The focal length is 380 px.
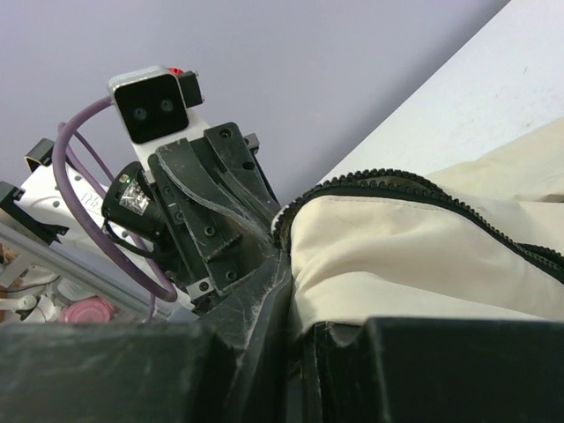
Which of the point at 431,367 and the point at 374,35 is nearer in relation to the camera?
the point at 431,367

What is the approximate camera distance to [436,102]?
0.70 meters

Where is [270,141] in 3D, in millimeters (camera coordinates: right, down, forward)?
(-23, -142, 779)

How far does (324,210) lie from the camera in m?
0.14

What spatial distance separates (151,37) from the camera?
64.8cm

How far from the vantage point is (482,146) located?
1.826ft

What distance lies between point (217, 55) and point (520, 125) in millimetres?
508

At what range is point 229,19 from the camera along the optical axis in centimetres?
66.5

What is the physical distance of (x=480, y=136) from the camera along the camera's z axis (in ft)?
1.88

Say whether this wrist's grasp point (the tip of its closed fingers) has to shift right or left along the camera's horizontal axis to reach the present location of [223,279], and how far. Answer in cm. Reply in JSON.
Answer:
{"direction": "left", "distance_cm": 4.0}

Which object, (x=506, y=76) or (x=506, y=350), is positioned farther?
(x=506, y=76)

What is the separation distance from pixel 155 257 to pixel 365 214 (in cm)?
26.9

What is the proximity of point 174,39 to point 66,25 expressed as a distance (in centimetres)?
16.1

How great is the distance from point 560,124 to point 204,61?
1.826 feet

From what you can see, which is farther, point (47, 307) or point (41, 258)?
point (47, 307)

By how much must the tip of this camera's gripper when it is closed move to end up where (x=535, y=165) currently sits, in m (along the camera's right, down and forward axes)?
(0.308, -0.075, 0.304)

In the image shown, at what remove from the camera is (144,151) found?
26.7 centimetres

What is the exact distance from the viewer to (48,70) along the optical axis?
0.63 metres

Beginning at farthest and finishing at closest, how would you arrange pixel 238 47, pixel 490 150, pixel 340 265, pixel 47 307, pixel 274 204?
pixel 47 307 → pixel 238 47 → pixel 490 150 → pixel 274 204 → pixel 340 265

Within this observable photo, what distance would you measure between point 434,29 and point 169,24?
518 millimetres

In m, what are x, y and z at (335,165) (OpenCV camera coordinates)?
(0.118, -0.102, 0.837)

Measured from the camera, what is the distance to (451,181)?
53.3cm

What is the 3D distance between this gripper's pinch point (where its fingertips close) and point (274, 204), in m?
0.05

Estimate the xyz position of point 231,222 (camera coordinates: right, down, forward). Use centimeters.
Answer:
(-2.9, 0.6, 22.6)

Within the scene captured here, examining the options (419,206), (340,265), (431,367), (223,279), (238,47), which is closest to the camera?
(431,367)

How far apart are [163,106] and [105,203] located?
101 mm

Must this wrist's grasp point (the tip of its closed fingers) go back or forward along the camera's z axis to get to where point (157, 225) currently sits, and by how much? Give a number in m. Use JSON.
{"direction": "forward", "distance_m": 0.166}
